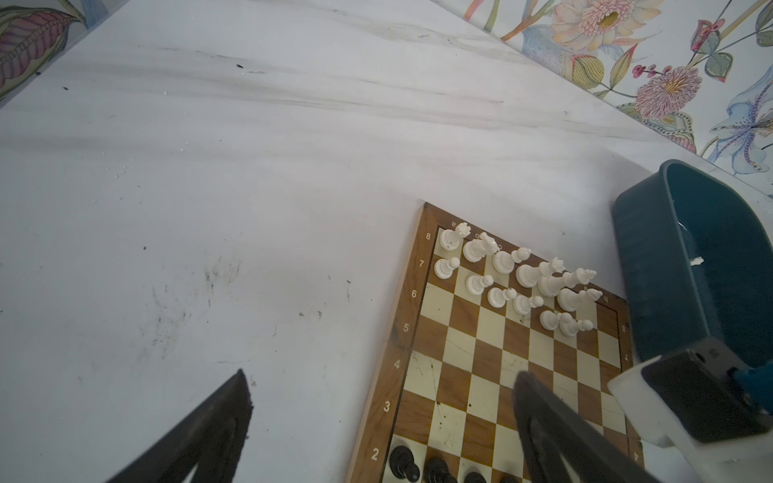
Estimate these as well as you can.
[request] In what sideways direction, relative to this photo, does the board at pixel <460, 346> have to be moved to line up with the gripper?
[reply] Left
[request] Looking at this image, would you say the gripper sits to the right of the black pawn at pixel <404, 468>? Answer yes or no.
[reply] No
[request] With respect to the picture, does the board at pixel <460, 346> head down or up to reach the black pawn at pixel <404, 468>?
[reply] Down
